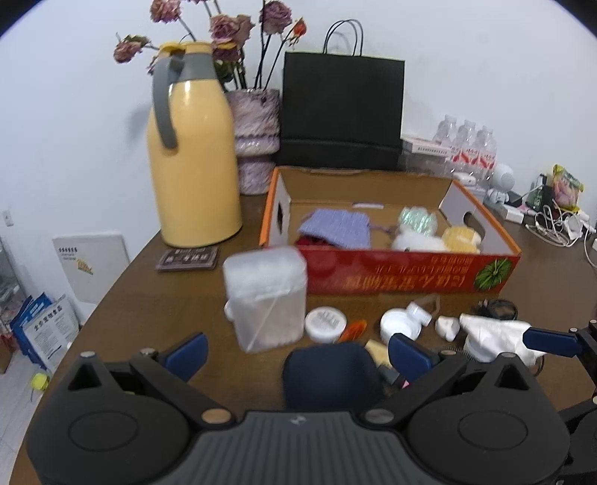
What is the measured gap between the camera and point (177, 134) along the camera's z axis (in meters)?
0.31

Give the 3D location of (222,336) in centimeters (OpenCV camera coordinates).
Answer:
(-7.6, 6.6, 26.3)

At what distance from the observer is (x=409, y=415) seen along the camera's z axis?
0.198ft

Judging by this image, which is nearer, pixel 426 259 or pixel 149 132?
pixel 426 259

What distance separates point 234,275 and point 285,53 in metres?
0.50

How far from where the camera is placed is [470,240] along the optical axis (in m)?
0.32

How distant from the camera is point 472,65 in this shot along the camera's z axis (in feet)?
1.53

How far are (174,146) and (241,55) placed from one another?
10.11 inches

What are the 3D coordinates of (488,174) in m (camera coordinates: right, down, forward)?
(0.517, -0.261, 0.594)

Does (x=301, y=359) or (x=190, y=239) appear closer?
(x=301, y=359)

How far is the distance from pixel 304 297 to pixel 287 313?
19 mm

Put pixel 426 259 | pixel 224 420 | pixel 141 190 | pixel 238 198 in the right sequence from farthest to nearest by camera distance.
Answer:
pixel 141 190 > pixel 238 198 > pixel 426 259 > pixel 224 420

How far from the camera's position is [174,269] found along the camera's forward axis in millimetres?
352

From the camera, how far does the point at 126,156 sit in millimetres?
655

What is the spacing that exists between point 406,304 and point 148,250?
1.273ft

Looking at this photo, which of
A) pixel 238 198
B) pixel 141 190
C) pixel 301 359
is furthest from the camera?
pixel 141 190

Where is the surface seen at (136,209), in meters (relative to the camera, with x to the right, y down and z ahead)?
(-0.509, -0.190, 0.750)

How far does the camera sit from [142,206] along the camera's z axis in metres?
0.74

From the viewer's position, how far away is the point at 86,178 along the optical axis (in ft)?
2.24

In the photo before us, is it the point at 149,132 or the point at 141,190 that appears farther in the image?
the point at 141,190

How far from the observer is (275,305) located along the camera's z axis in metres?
0.22

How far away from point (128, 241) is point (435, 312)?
920mm

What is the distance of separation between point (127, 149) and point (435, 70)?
0.87 meters
